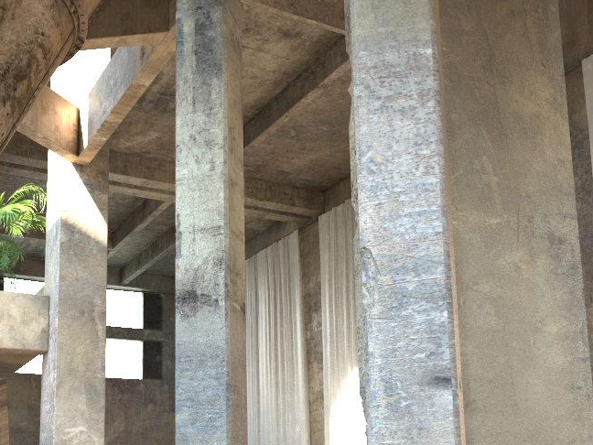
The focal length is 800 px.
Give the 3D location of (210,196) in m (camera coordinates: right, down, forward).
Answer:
(-0.50, -0.14, 4.72)

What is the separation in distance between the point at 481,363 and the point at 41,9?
12.5 ft

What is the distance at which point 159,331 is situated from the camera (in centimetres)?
2825

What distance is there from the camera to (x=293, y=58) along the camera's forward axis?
1544 cm

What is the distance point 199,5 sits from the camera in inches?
202

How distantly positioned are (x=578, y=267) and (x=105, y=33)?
5.22 metres

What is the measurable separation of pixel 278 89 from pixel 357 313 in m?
12.6

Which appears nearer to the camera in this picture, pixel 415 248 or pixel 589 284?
pixel 415 248

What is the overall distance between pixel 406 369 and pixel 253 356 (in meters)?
21.2

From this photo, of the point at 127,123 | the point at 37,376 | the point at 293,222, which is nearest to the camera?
the point at 127,123

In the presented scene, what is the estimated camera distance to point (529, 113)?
15.0ft

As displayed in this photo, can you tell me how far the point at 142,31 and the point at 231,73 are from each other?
3132mm

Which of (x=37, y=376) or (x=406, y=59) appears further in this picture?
(x=37, y=376)

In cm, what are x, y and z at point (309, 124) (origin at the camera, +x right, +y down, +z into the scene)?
(29, -207, 1799)

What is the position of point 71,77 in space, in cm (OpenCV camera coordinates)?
(-290, -184, 1088)

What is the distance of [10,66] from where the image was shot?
5.59 meters

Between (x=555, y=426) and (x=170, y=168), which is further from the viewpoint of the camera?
(x=170, y=168)

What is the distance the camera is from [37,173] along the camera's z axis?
1870cm

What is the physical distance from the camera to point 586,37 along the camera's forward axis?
14645mm

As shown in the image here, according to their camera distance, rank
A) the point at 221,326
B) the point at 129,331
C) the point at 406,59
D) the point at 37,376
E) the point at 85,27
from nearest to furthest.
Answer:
1. the point at 406,59
2. the point at 221,326
3. the point at 85,27
4. the point at 37,376
5. the point at 129,331

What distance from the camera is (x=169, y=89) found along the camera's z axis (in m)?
16.4

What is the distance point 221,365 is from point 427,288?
1.82m

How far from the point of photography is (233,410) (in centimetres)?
435
